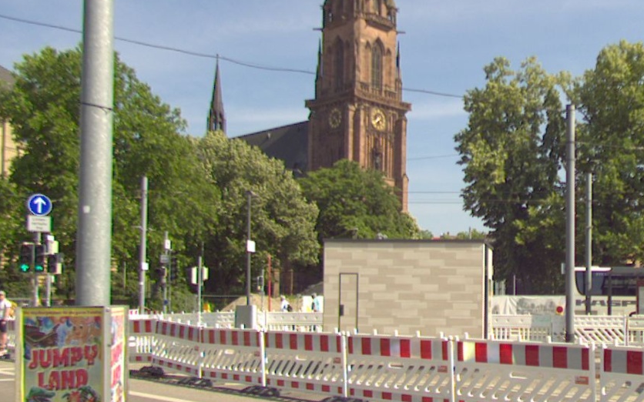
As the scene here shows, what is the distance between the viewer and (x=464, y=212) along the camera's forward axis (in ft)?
189

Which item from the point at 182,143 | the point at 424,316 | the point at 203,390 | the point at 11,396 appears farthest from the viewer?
the point at 182,143

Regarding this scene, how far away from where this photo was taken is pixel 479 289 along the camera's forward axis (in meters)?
16.7

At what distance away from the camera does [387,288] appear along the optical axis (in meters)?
17.3

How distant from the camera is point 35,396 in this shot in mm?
12863

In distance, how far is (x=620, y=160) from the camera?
52.2m

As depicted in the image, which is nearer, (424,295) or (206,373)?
(206,373)

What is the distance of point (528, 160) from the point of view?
55813mm

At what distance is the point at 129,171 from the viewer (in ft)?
213

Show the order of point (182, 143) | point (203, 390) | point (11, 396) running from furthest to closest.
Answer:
1. point (182, 143)
2. point (203, 390)
3. point (11, 396)

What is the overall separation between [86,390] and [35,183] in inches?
2022

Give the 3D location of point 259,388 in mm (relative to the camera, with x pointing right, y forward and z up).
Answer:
(-1024, 13124, -3069)

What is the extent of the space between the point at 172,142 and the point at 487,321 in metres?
48.1

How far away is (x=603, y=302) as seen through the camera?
33.9 meters

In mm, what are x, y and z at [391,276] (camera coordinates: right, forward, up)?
(1579, 17356, -1655)

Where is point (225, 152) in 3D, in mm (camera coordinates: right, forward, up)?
(-8216, 71596, 4017)

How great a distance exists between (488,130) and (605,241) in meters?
14.1

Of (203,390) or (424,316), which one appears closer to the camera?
(203,390)

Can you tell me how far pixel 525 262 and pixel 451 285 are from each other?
42.5m

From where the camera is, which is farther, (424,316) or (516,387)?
(424,316)

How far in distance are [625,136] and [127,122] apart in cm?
3696

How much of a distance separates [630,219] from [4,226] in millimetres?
45011

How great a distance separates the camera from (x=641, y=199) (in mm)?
55784
